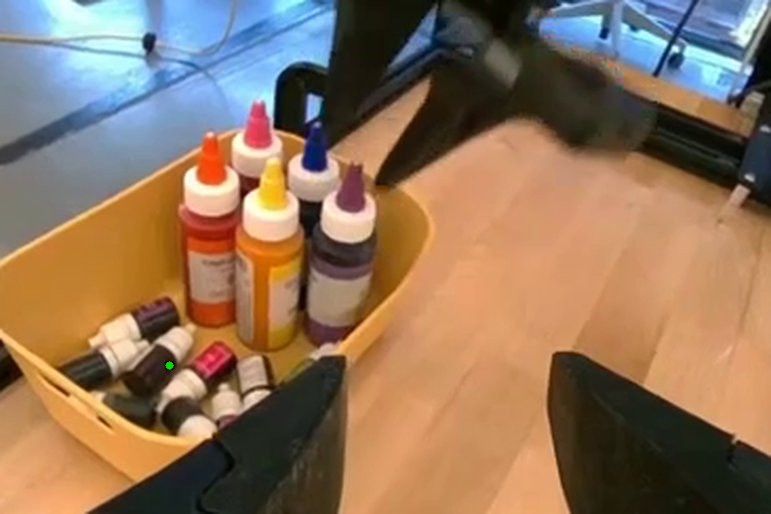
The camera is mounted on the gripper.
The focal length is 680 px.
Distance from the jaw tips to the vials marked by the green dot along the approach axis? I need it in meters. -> 0.222 m
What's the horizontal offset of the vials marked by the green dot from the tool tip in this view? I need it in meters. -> left: 0.129 m
